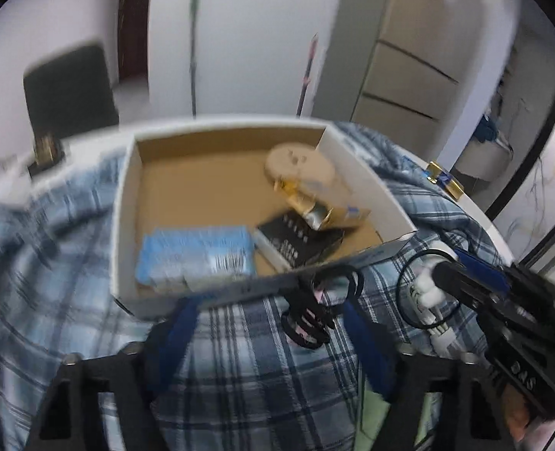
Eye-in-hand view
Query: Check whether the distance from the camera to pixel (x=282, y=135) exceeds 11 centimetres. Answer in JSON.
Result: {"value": true}
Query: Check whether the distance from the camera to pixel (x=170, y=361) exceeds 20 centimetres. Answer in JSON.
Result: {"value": false}
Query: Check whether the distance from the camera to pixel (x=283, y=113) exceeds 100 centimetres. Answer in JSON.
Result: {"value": true}
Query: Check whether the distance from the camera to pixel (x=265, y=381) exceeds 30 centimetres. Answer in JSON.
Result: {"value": false}
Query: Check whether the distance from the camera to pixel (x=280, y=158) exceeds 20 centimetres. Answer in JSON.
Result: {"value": true}
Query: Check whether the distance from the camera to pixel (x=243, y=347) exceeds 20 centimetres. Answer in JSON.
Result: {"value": false}
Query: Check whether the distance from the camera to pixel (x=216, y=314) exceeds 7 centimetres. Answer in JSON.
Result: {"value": true}
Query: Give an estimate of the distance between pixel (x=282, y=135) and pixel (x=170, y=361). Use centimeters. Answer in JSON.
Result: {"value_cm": 26.7}
